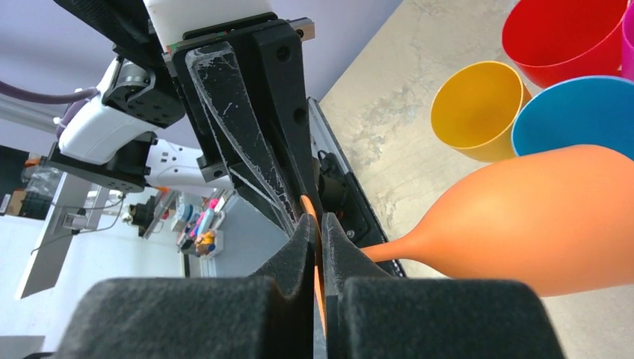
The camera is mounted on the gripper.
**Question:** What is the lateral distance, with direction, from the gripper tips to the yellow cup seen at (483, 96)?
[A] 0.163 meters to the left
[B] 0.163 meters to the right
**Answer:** B

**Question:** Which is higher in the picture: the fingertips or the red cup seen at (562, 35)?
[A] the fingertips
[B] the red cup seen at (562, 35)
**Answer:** B

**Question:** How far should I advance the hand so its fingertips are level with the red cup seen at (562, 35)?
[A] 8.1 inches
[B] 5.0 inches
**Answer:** A

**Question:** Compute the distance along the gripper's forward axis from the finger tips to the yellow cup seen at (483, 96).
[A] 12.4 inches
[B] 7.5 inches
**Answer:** B

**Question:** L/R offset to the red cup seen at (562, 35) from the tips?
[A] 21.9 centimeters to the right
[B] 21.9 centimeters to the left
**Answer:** A

